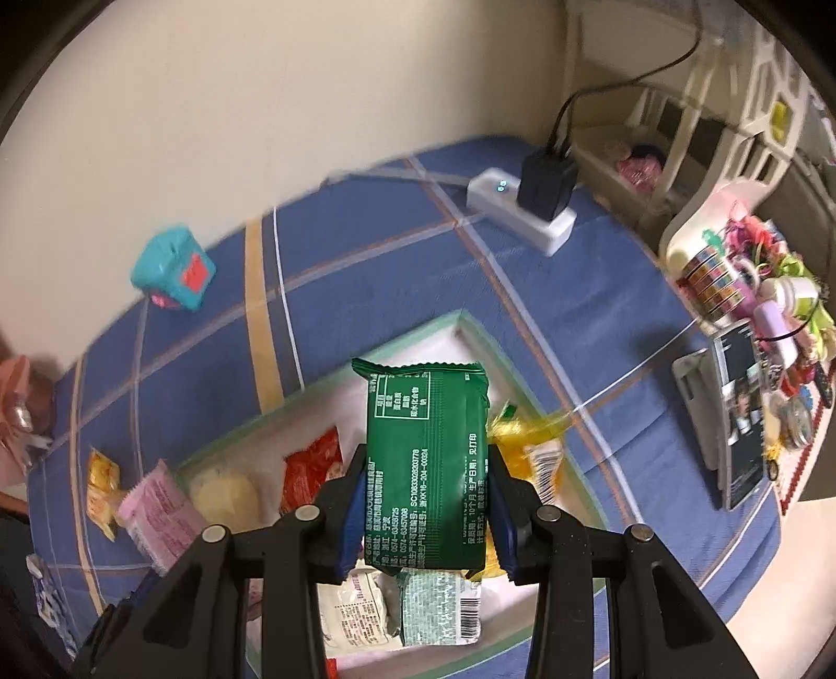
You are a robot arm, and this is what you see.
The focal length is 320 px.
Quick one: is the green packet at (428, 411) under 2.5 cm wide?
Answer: Nope.
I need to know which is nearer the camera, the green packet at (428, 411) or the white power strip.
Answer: The green packet.
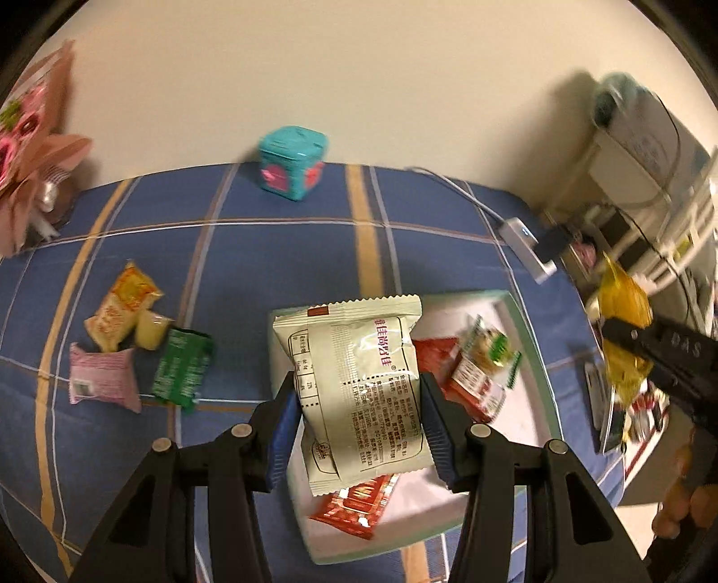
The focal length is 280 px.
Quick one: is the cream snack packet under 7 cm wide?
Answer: Yep.
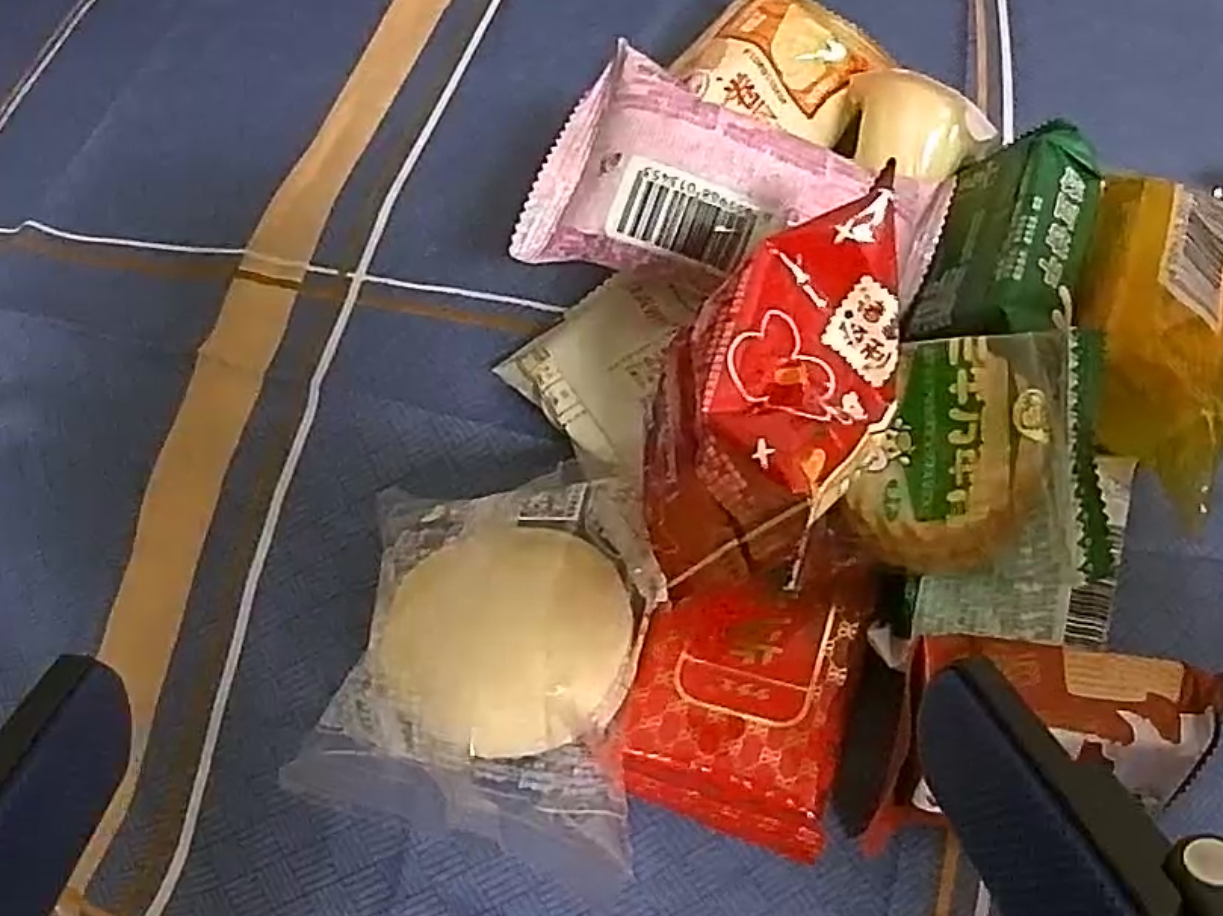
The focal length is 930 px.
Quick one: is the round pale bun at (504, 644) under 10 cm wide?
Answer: Yep.
